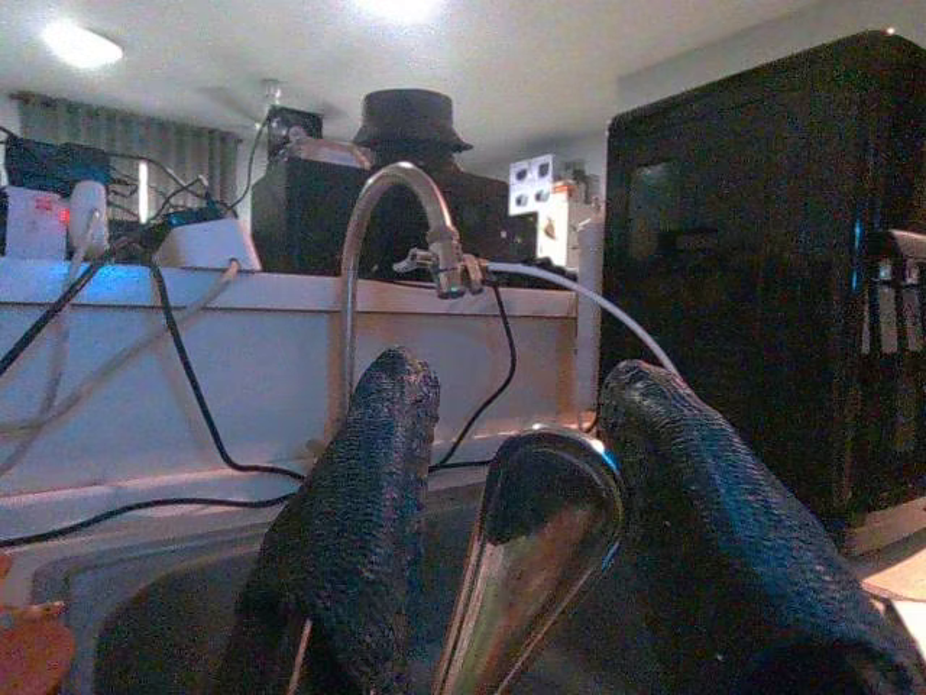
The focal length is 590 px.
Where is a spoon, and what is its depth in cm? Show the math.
Pixel: (528, 556)
Opposite edges: (467, 553), (584, 585)
Size in pixels = sqrt((584 - 467)^2 + (585 - 553)^2) = 121 px
Actual size ≈ 2.0 cm
Depth = focal length * actual size / size in pixels = 590 * 2.0 / 121 = 9.8 cm
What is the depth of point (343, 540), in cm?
6.1
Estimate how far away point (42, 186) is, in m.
0.50
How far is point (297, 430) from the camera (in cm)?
59.0
